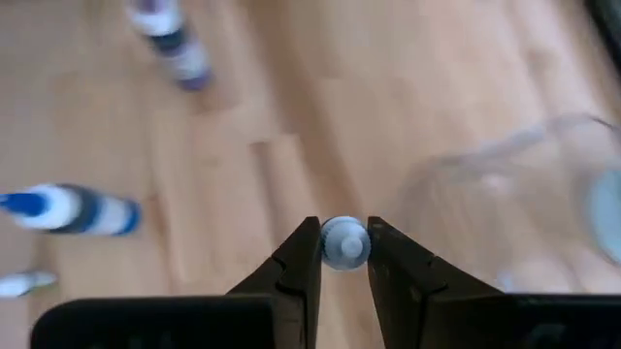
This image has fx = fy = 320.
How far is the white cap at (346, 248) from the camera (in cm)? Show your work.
Real span ≈ 1.7 cm
Opposite edges: (346, 216), (346, 269)
Span in pixels = 269 − 216 = 53 px
Depth = focal length × real span / span in pixels = 320 × 1.7 / 53 = 10.3 cm
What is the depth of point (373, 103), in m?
0.32
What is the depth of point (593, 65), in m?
0.35
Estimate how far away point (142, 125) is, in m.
0.30
